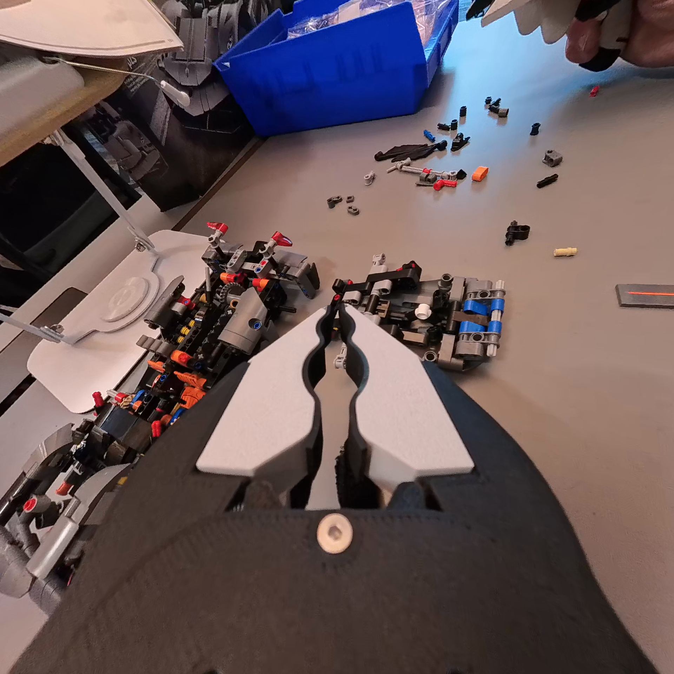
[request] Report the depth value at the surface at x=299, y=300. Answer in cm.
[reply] 25.7
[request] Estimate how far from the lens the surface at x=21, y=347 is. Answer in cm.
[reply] 34.8
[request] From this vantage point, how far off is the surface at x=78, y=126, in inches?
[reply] 34.1
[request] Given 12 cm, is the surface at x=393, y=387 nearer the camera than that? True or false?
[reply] true
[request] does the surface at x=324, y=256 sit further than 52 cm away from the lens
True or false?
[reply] false
